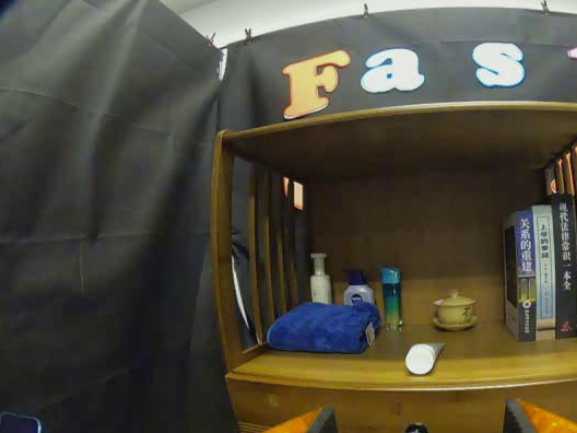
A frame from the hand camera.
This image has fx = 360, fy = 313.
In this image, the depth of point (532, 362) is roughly 14.2 in.
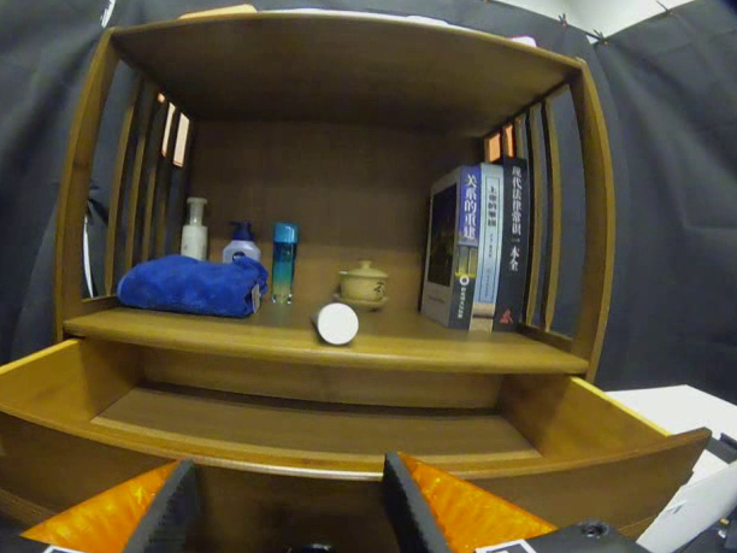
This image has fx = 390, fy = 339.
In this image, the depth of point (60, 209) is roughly 12.0 in.
